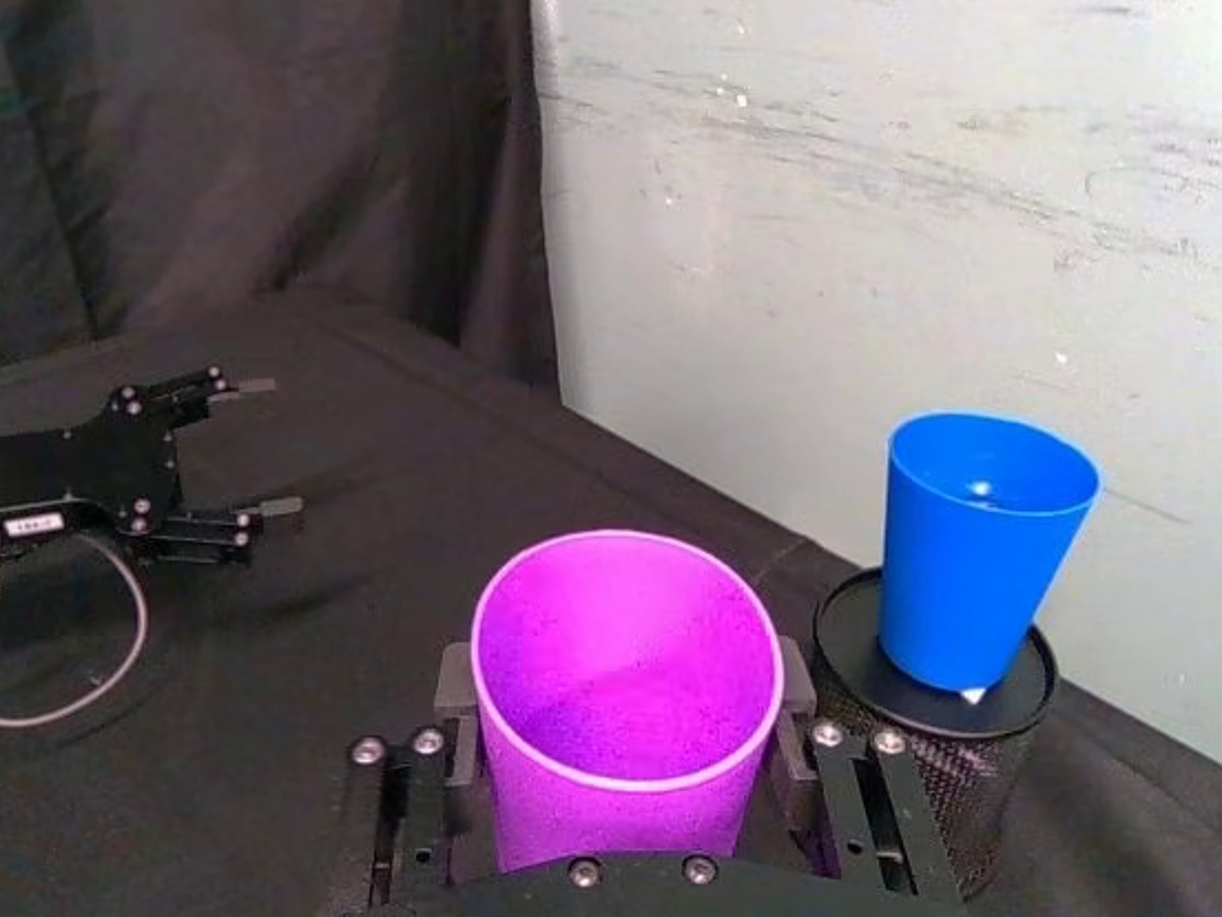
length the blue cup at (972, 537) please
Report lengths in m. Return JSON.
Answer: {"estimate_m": 0.095}
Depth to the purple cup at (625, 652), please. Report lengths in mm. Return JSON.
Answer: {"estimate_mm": 170}
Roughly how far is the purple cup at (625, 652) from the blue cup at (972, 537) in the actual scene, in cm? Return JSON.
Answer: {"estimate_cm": 14.6}
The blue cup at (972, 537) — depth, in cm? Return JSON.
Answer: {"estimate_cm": 26.3}
